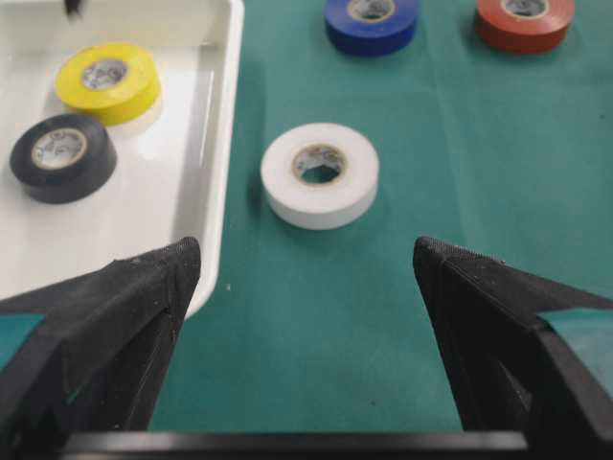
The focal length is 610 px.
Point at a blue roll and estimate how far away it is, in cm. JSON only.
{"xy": [365, 28], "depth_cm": 47.1}
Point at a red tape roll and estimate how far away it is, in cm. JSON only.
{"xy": [513, 26], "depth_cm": 46.1}
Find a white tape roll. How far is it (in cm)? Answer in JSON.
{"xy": [330, 152], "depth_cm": 40.4}
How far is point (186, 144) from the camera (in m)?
0.436
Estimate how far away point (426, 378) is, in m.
0.327
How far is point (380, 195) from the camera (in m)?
0.400
